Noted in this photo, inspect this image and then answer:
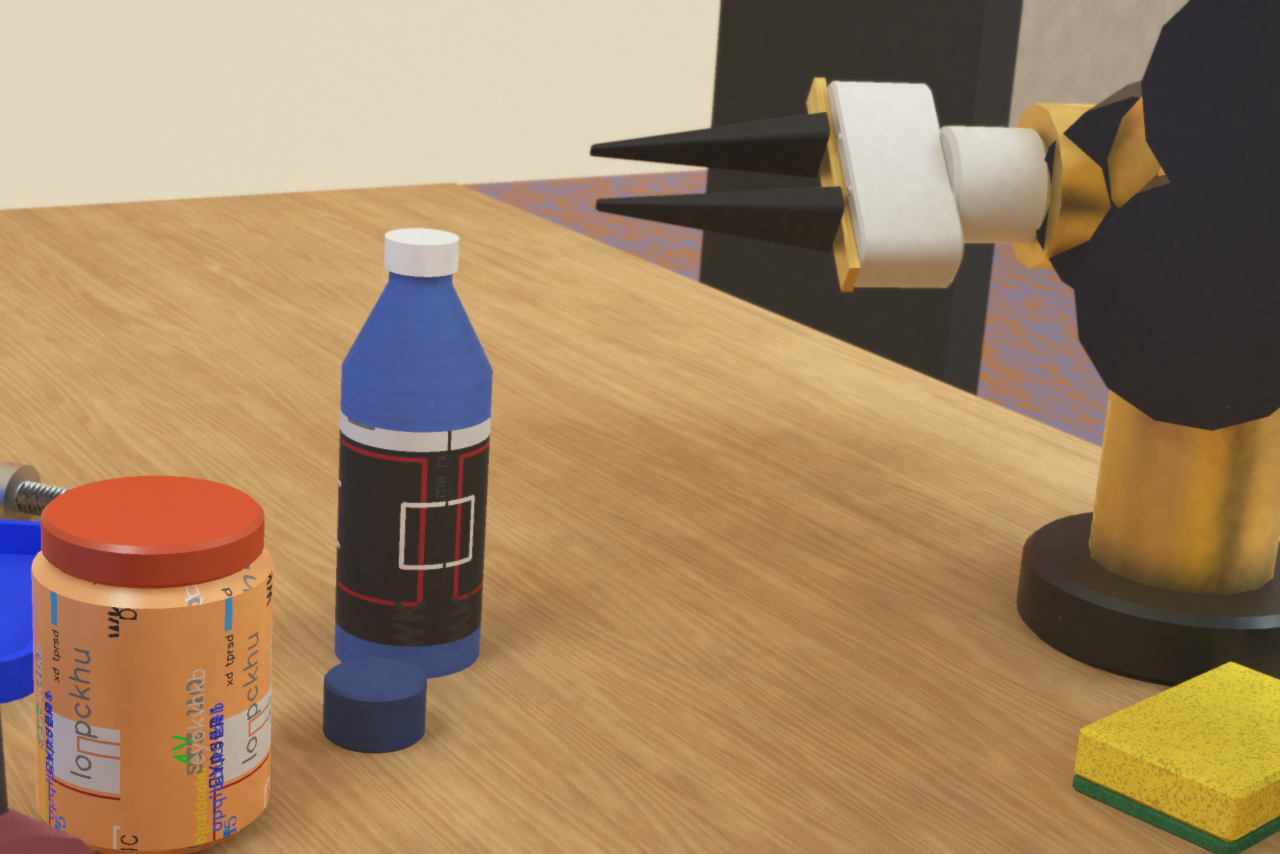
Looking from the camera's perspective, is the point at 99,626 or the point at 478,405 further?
the point at 478,405

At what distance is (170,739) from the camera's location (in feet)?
2.42

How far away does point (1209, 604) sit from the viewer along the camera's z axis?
95.6cm

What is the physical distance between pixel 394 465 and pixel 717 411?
44.9 centimetres

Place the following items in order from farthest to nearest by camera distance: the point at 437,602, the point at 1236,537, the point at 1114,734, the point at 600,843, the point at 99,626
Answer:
1. the point at 1236,537
2. the point at 437,602
3. the point at 1114,734
4. the point at 600,843
5. the point at 99,626

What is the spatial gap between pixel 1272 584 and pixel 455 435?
1.252 ft

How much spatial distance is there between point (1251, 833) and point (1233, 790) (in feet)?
0.08

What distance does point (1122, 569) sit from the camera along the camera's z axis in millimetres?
982

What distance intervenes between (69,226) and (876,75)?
6.115 ft

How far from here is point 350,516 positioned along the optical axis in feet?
2.95

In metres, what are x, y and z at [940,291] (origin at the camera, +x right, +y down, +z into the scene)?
(0.446, -0.201, 3.232)

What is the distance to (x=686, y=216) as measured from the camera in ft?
3.50

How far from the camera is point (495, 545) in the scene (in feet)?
3.50

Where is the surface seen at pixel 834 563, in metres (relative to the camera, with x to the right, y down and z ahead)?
(0.096, 0.067, 1.073)

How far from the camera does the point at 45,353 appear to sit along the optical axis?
132.9 centimetres

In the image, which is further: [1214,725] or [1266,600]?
[1266,600]

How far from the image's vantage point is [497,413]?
1.27 meters

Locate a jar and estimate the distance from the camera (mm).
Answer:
(152, 664), 727 mm
